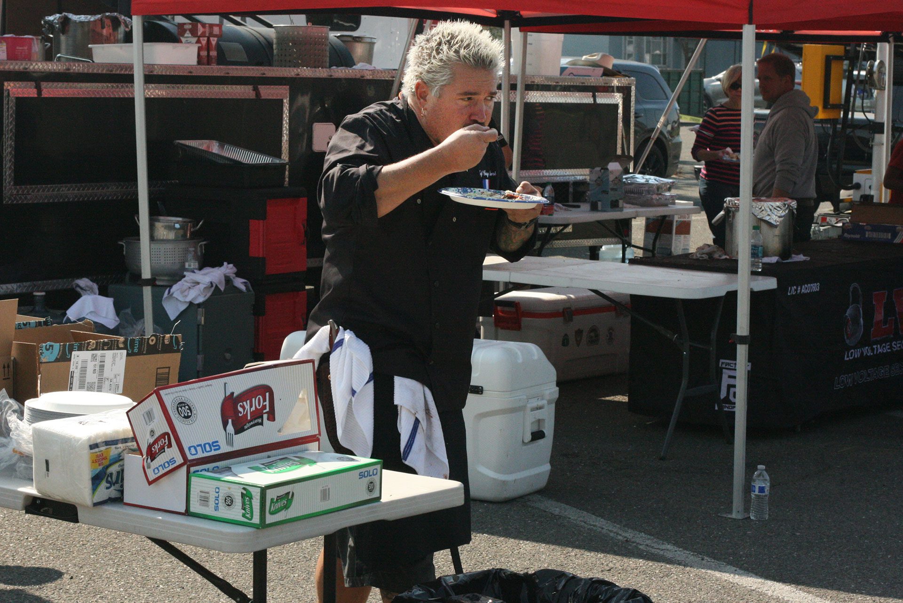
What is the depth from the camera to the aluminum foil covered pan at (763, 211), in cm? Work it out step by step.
Opposite edges: (721, 213), (795, 214)
Physical size parallel to the image plane ≈ 39.7 cm
Size in pixels = √((795 − 721)² + (214 − 213)²) = 74 px
Focal length ≈ 2100 px
Depth = focal length × physical size / size in pixels = 2100 × 39.7 / 74 = 1126.6 cm
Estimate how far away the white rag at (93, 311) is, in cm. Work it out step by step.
Opposite edges: (67, 309), (119, 321)
Physical size parallel to the image plane ≈ 30.9 cm
Size in pixels = √((119 − 67)² + (321 − 309)²) = 53 px
Depth = focal length × physical size / size in pixels = 2100 × 30.9 / 53 = 1224.3 cm
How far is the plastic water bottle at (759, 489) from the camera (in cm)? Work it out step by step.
Opposite edges: (761, 464), (759, 520)
Physical size parallel to the image plane ≈ 23.4 cm
Size in pixels = √((761 − 759)² + (520 − 464)²) = 56 px
Depth = focal length × physical size / size in pixels = 2100 × 23.4 / 56 = 877.5 cm
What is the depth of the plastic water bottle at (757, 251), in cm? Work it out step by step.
Opposite edges: (756, 224), (756, 272)
Physical size parallel to the image plane ≈ 25.1 cm
Size in pixels = 272 − 224 = 48 px
Depth = focal length × physical size / size in pixels = 2100 × 25.1 / 48 = 1098.1 cm
